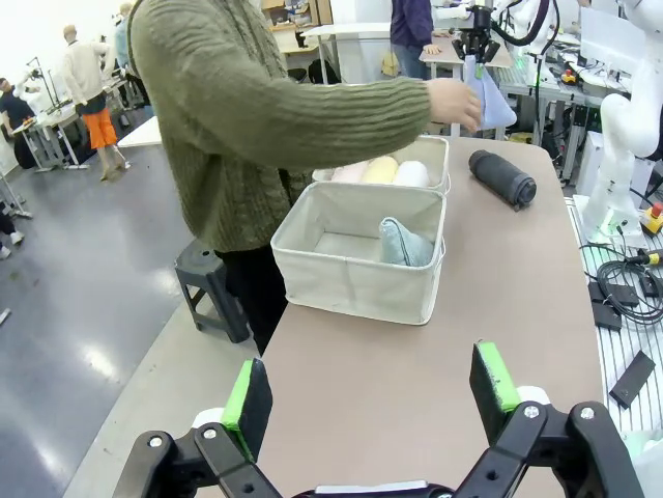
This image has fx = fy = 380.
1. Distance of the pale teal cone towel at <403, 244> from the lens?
The pale teal cone towel at <403, 244> sits about 57 centimetres away.
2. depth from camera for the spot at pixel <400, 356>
It's roughly 60 centimetres from the lens.
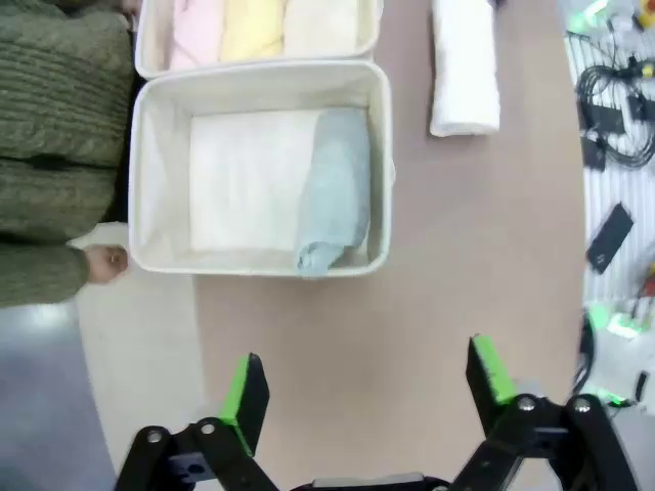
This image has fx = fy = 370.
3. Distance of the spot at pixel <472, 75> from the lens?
The spot at pixel <472, 75> sits about 40 centimetres away.
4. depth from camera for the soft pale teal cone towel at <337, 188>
It's roughly 36 centimetres from the lens.
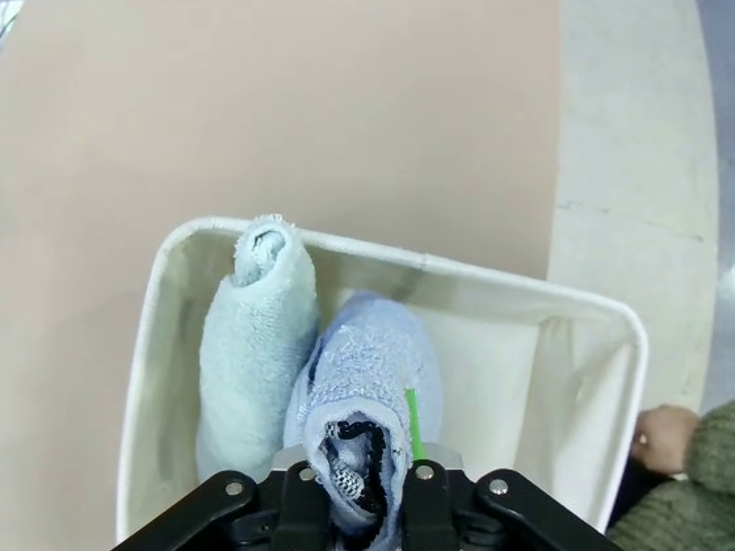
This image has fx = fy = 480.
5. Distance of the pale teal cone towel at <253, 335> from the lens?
The pale teal cone towel at <253, 335> sits about 19 centimetres away.
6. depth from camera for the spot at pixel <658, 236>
It's roughly 131 centimetres from the lens.
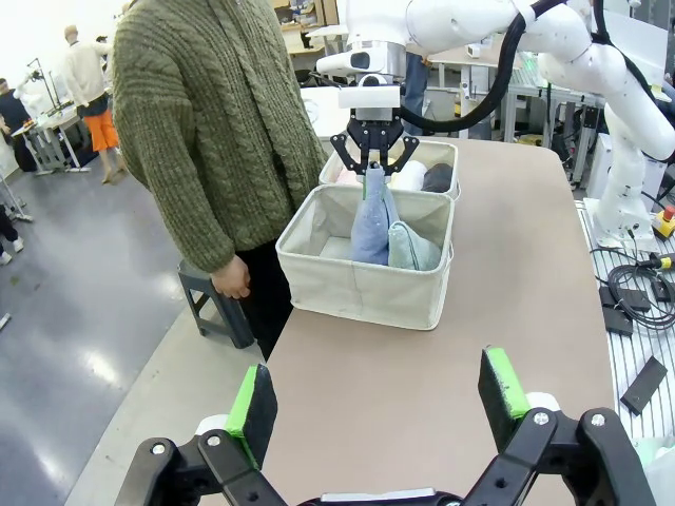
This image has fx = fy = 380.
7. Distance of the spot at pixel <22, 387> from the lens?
The spot at pixel <22, 387> sits about 162 centimetres away.
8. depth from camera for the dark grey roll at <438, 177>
It's roughly 82 centimetres from the lens.
